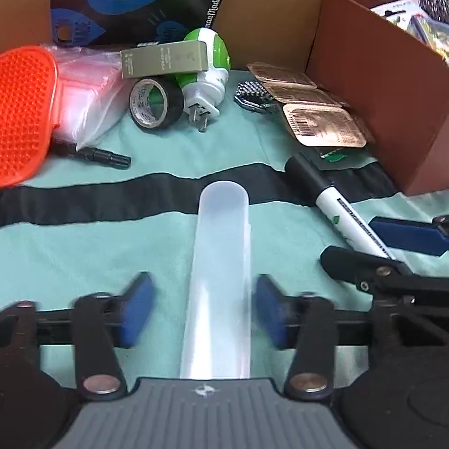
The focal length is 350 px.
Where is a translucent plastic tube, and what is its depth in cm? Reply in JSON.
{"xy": [218, 318], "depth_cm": 13.5}
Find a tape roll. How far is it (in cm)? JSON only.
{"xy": [157, 101], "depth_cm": 25.1}
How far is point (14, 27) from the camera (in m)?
0.239
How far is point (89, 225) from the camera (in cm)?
18.4
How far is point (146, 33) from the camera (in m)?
0.262
